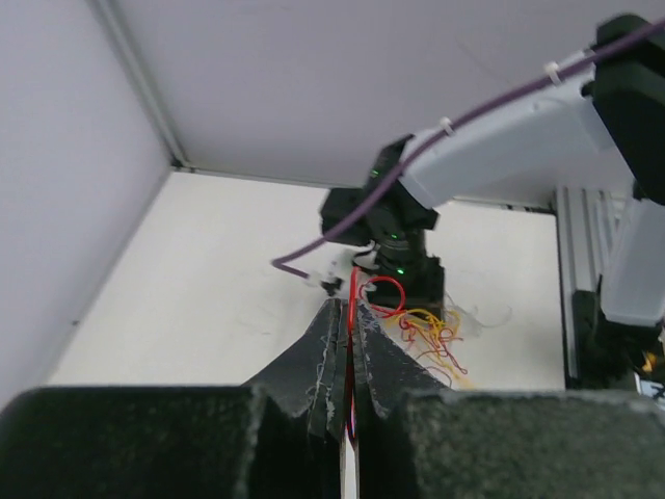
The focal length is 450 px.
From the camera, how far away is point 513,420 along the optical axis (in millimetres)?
31

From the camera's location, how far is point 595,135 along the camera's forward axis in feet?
0.993

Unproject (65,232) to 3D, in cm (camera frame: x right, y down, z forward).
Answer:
(-39.6, -2.5, 68.7)

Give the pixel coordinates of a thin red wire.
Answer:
(353, 281)

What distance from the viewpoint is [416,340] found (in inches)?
24.82

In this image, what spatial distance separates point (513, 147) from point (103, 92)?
25.60 inches

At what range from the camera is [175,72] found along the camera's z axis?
75.9 cm

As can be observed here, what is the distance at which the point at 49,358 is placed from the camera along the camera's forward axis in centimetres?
67.4

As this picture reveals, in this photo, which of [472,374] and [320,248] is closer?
[472,374]

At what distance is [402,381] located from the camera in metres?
0.079

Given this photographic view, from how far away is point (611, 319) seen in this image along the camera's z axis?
1.541 feet

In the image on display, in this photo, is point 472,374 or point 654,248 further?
point 472,374

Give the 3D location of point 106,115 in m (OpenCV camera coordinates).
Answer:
(-0.359, -0.213, 0.734)

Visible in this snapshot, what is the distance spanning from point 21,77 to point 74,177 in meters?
0.151

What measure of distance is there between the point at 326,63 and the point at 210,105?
0.792ft

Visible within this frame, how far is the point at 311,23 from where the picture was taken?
0.632 metres

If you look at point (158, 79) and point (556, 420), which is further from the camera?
point (158, 79)

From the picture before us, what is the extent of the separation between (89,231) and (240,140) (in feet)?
0.990
